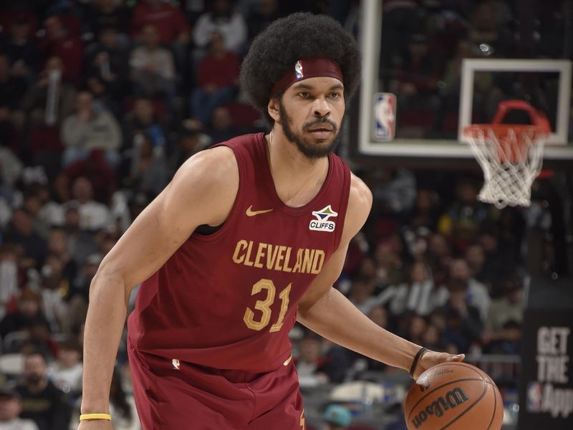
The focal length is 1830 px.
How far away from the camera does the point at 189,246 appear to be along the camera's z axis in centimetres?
585

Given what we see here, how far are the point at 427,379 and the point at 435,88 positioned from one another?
20.4 feet

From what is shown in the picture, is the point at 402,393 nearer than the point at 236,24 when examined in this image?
Yes

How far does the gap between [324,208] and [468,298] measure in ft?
40.1

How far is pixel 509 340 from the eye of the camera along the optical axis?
17562 mm

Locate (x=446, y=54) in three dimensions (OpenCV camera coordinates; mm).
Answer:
(1119, -1119, 12805)

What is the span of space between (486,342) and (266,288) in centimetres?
1168

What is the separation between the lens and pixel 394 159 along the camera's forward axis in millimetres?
11617

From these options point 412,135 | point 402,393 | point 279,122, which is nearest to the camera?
point 279,122

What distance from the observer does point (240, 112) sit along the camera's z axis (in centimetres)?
2098

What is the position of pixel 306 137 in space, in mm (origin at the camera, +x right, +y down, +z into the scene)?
(62, -244, 5801)

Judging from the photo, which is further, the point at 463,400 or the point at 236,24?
the point at 236,24

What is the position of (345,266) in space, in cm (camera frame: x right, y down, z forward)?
(62, 54, 1925)

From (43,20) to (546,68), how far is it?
12173 mm

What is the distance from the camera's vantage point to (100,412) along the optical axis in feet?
17.4

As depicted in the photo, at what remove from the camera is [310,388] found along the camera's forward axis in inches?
622

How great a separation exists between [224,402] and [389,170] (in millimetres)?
14157

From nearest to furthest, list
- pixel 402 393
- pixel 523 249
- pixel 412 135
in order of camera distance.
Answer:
pixel 412 135, pixel 402 393, pixel 523 249

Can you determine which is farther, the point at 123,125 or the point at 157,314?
the point at 123,125

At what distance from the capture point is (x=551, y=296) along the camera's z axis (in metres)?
12.6

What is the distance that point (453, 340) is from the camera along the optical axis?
56.7 ft

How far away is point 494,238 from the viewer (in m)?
19.3

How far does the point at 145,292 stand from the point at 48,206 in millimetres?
14034
